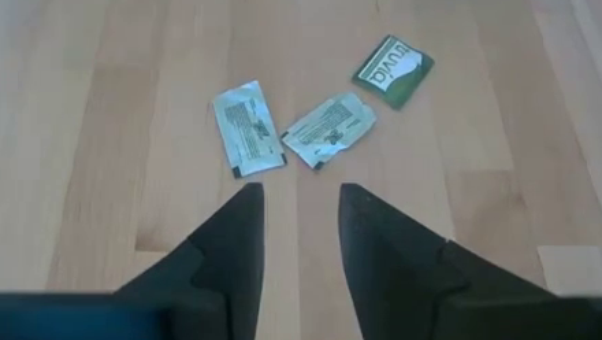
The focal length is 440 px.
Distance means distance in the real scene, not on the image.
The spot at pixel x=305, y=191 lies at a distance from the spot at pixel x=25, y=283 of about 16.9 centimetres.
The distance between the lens and the spot at pixel x=305, y=191 is 27.6 centimetres.
The estimated depth of the spot at pixel x=413, y=25 from the camera is 34.0 centimetres.
Seen from the camera, the spot at pixel x=110, y=331 lies at a depth of 3.4 centimetres.
The camera sees the spot at pixel x=586, y=251 at a depth of 28.0 centimetres.
The distance separating the spot at pixel x=416, y=11 and the spot at pixel x=413, y=25 is roughly 1.4 centimetres.
